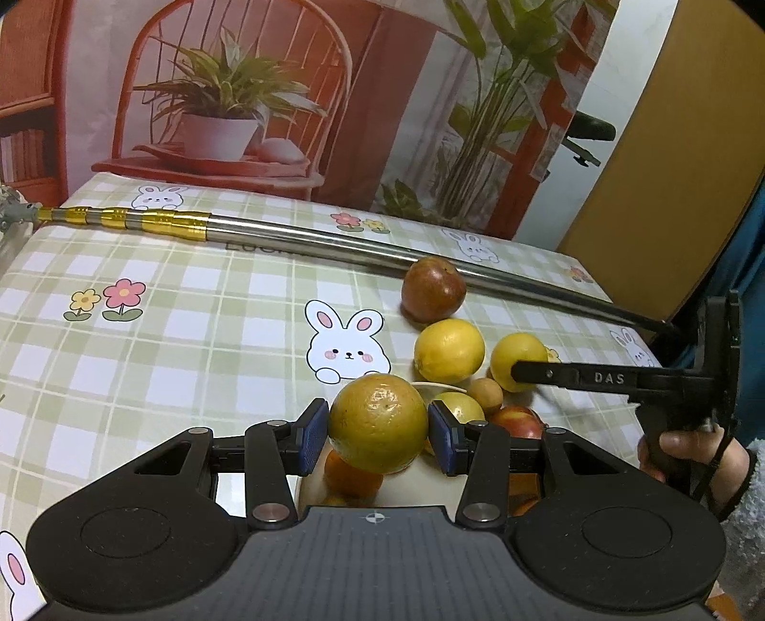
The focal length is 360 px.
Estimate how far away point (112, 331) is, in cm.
22.5
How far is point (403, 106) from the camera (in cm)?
57.0
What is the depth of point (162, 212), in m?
0.31
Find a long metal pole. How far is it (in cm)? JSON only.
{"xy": [335, 241], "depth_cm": 36.8}
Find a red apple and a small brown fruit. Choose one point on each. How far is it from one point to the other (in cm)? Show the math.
Red apple: at (433, 289), depth ≈ 32.1 cm
Small brown fruit: at (485, 394), depth ≈ 24.3 cm
Gap across the image ≈ 8.5 cm
Depth gap = 32.1 − 24.3 = 7.8 cm
Total distance = √(gap across the image² + depth gap²) = √(8.5² + 7.8²) = 11.5 cm
